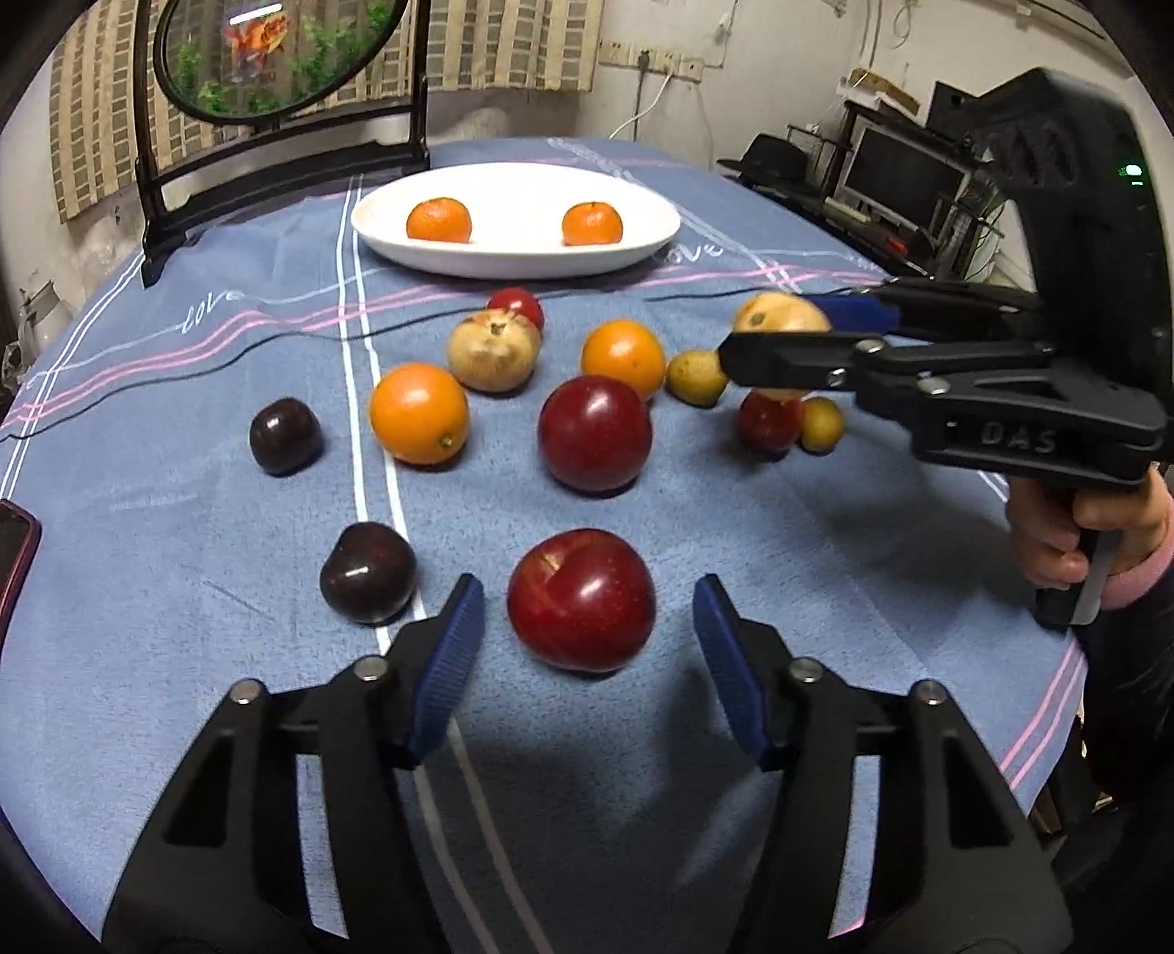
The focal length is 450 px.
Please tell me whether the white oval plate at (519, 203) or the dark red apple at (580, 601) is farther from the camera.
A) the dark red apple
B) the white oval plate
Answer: B) the white oval plate
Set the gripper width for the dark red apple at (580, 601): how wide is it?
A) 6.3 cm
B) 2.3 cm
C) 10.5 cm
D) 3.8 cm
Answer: D) 3.8 cm
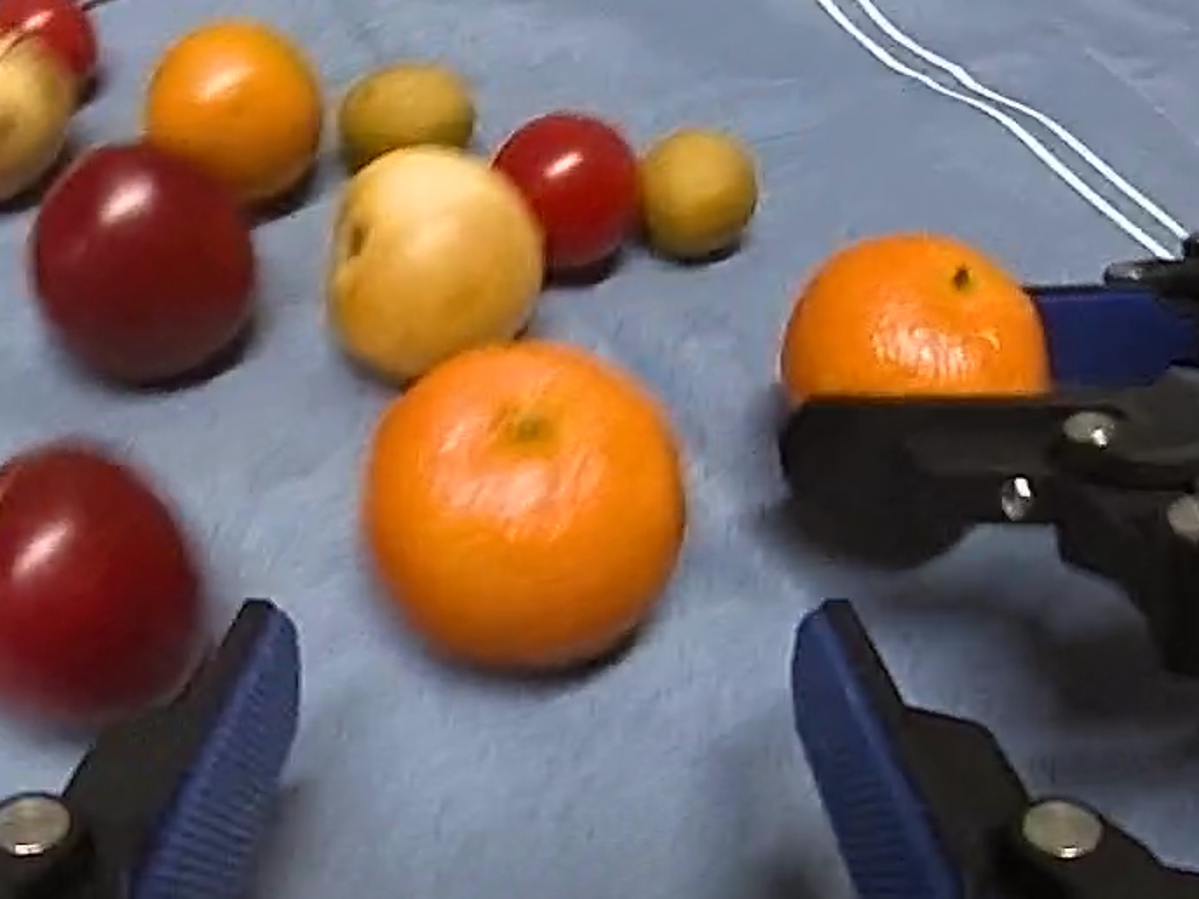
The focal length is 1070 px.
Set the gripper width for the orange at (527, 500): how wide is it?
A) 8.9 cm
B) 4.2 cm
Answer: B) 4.2 cm
